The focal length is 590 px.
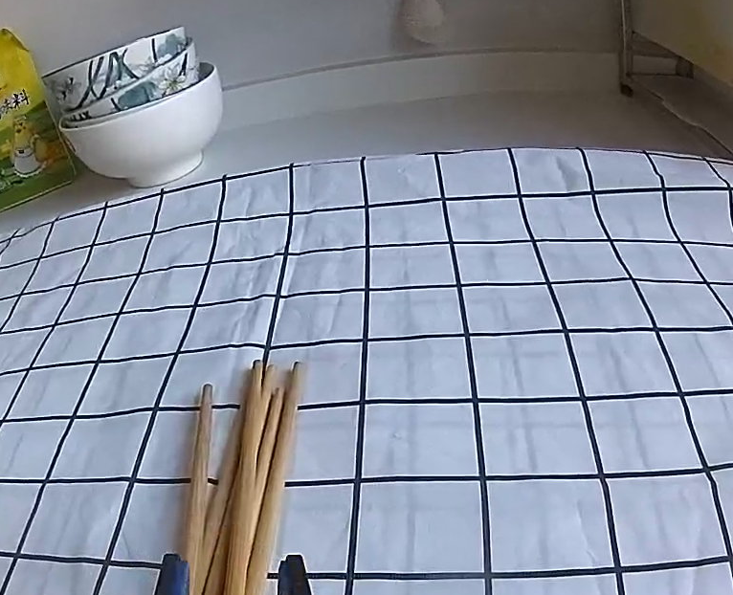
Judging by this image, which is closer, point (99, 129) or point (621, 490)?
point (621, 490)

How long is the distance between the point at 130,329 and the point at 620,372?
249mm

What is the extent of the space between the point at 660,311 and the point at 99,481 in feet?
0.906

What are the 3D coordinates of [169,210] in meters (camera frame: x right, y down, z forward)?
(-0.130, -0.063, 0.384)

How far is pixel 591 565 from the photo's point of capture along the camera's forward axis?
17.4 centimetres

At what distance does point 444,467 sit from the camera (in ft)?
0.696

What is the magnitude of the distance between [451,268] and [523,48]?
319mm

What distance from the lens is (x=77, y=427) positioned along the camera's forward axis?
0.817ft

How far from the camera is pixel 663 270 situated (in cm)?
29.6

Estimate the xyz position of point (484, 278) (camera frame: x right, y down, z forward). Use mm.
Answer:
(61, -11, 301)

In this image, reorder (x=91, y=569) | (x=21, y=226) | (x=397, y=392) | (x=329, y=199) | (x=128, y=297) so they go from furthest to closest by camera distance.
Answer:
(x=21, y=226) > (x=329, y=199) > (x=128, y=297) > (x=397, y=392) > (x=91, y=569)

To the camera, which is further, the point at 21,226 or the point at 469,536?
the point at 21,226

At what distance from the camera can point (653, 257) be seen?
306 millimetres

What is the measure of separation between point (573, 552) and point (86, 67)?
15.95 inches

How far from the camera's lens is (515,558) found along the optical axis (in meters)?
0.180

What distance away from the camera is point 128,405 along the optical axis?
256 mm

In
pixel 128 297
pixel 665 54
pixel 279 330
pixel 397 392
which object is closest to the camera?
pixel 397 392

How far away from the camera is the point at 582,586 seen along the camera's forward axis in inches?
6.65

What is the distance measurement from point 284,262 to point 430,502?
175 mm

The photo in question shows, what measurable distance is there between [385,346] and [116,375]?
5.32 inches

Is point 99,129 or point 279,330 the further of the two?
point 99,129

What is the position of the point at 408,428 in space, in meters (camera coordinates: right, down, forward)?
(0.017, 0.051, 0.229)

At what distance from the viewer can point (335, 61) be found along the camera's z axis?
0.516 m
